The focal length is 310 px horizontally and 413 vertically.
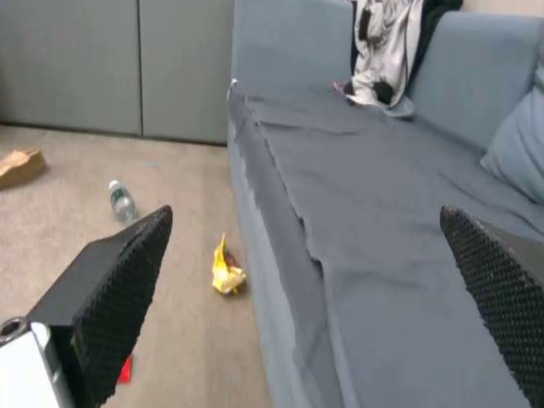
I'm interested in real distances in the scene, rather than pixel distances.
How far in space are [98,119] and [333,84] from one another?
1.087 m

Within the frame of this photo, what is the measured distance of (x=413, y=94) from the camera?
1.118 meters

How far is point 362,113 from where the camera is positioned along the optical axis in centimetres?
98.1

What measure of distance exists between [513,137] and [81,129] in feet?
5.386

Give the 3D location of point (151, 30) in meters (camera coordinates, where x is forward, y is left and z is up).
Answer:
(1.339, 0.523, 0.565)

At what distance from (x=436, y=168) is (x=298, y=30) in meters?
0.833

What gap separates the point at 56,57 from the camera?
132.4 centimetres

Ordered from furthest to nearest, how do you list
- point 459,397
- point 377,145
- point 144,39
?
point 144,39 > point 377,145 > point 459,397

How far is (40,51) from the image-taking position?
1.308 meters

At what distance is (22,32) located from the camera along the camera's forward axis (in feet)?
4.186

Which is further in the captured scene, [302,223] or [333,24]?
[333,24]

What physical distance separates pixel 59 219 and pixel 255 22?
2.919ft

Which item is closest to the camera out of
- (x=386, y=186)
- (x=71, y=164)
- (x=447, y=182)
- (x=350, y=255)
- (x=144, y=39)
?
(x=350, y=255)

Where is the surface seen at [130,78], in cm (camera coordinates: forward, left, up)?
(139.5, 63.9, 42.6)

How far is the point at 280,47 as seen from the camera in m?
1.297

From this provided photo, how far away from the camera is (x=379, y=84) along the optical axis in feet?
3.671

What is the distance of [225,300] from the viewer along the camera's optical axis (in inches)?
28.48

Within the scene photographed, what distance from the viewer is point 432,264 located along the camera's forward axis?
14.01 inches

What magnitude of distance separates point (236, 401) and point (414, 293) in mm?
368

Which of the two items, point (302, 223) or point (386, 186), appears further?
point (386, 186)

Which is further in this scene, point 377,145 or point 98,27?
point 98,27

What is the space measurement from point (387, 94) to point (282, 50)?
46.4cm

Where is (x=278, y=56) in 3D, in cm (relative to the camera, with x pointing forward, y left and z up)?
(130.4, -3.0, 47.3)
